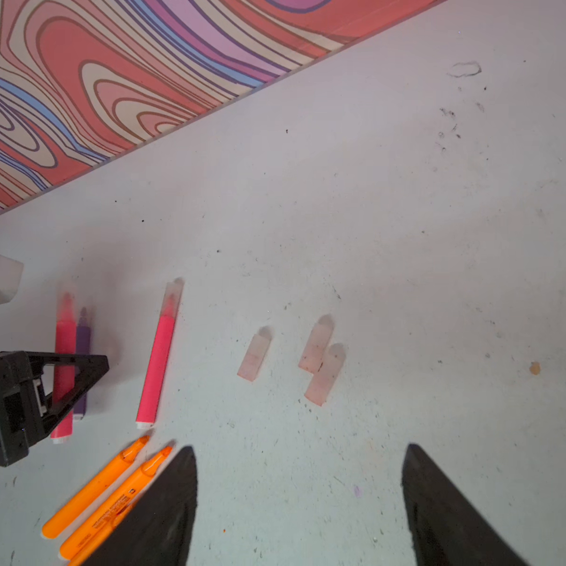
Prompt: Starting from the middle of the photo, should the arm slide right or left to touch the purple pen at pixel (84, 333)?
Response: left

Prompt: Which edge of the orange pen at pixel (125, 458), left or right as the camera sees it, should a person grab to hold it at the end farthest from the gripper?
Response: left

Prompt: Which half of a non-mirrored copy of this photo contains the purple pen at pixel (84, 333), right or left?
Response: left

